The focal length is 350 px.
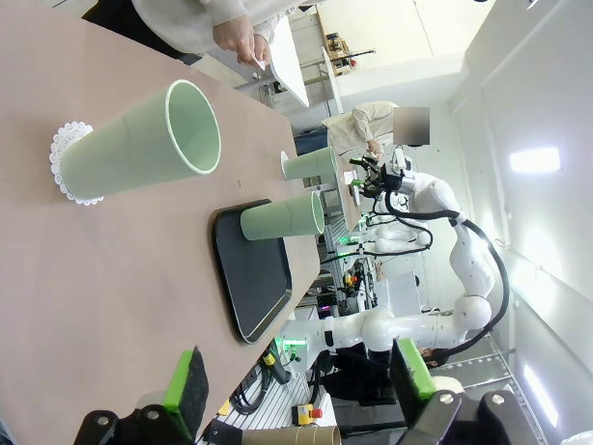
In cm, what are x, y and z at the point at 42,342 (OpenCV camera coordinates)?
(-23.6, 10.9, 25.0)

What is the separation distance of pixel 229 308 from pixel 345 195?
2102mm

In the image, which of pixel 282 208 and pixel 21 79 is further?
pixel 282 208

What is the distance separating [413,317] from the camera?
42.08 inches

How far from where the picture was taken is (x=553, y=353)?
264.7 cm

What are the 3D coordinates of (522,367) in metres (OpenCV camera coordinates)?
(2.682, 1.712, 3.311)

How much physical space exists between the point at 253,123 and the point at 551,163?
282.7cm

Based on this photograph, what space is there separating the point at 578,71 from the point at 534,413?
11.225ft

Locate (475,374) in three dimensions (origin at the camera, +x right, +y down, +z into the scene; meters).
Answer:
(2.262, 1.907, 3.742)

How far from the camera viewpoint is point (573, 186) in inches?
86.73

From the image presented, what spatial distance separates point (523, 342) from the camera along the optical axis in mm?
3362

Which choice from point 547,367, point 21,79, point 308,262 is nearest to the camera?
point 21,79

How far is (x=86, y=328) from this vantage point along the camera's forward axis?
30.8cm

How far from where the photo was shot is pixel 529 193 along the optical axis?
9.840 ft

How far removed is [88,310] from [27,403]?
12.5 cm

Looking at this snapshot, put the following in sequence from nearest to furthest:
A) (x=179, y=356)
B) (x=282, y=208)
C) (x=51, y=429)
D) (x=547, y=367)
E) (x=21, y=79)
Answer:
(x=51, y=429) < (x=21, y=79) < (x=179, y=356) < (x=282, y=208) < (x=547, y=367)

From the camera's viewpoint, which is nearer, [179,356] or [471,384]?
[179,356]

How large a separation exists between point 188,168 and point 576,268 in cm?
318.2

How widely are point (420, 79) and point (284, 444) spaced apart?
409.3 cm

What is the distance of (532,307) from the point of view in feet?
10.29

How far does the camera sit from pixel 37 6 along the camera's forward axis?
26.6 cm

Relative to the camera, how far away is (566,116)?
209.9 cm

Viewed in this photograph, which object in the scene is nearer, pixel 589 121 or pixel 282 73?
pixel 282 73
